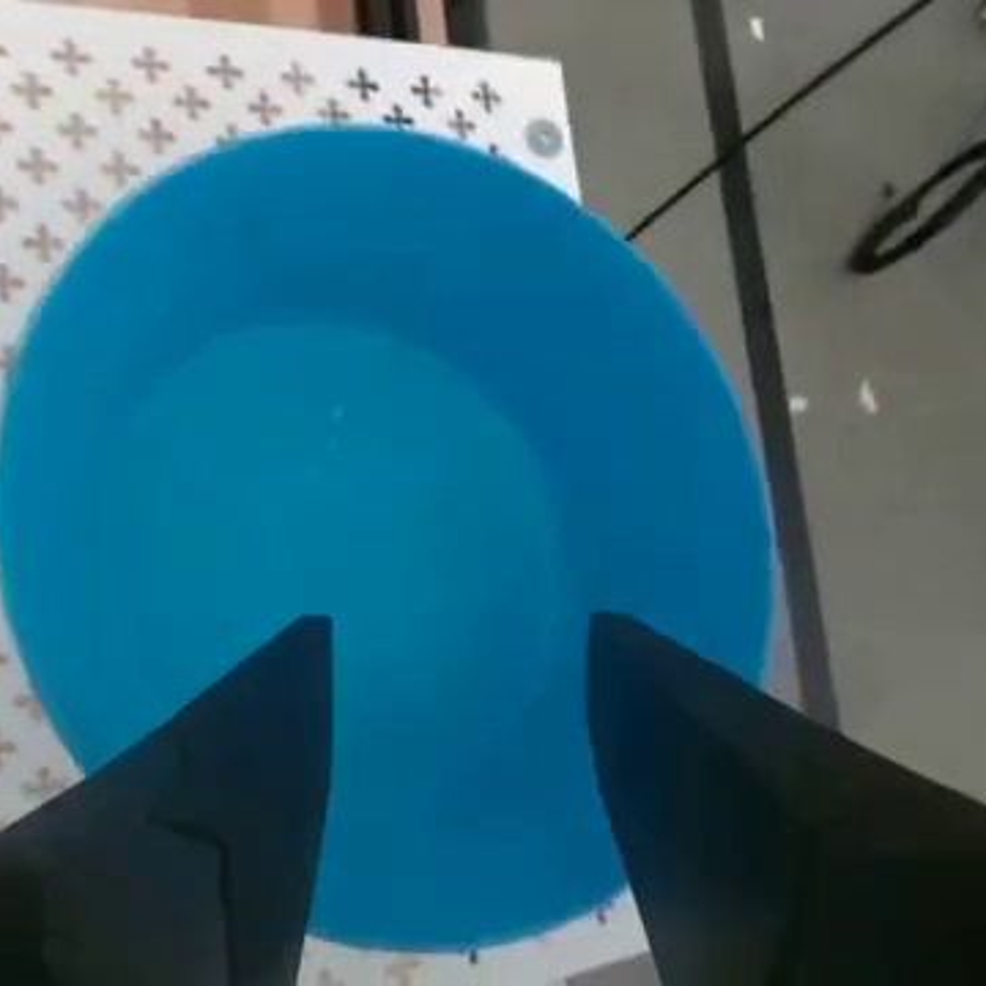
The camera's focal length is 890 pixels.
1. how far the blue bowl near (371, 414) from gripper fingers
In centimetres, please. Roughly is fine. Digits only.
8
